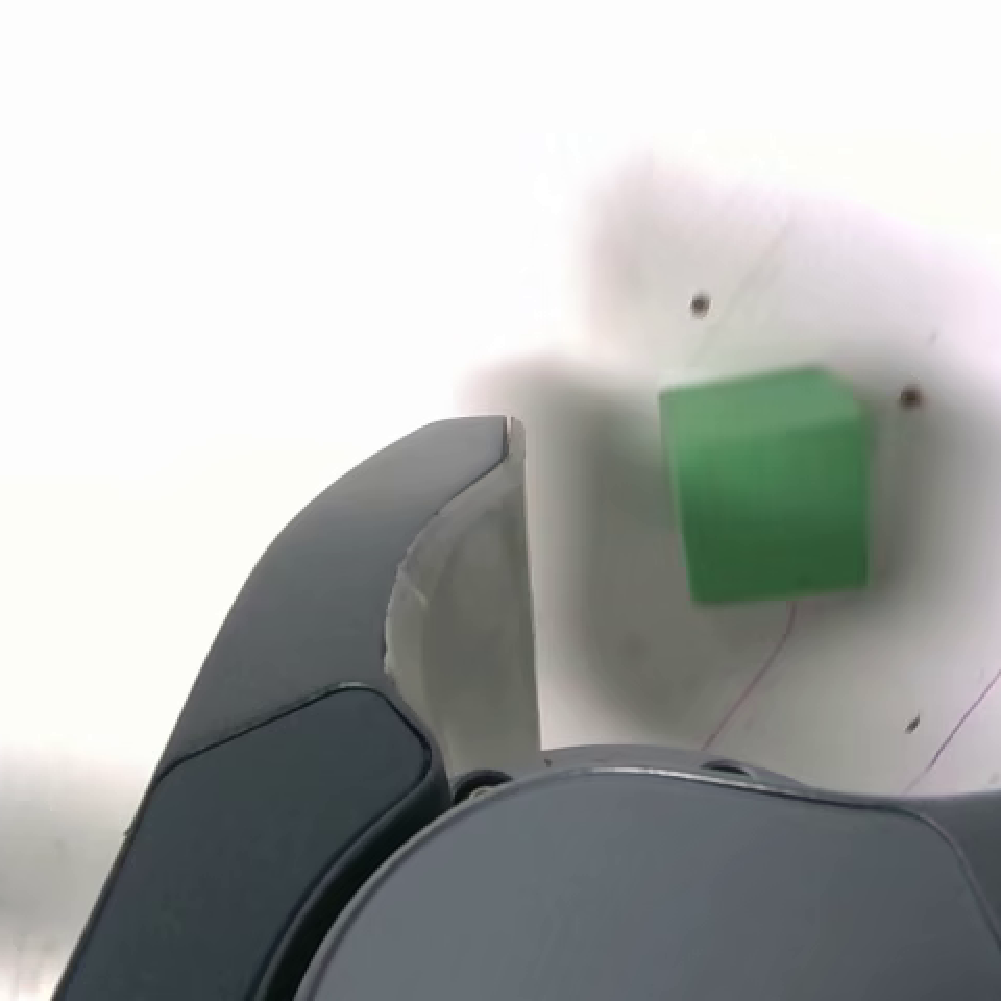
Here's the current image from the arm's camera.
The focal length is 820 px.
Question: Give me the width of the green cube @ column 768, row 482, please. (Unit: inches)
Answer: 1.7 in

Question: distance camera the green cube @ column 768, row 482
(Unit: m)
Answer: 0.177 m

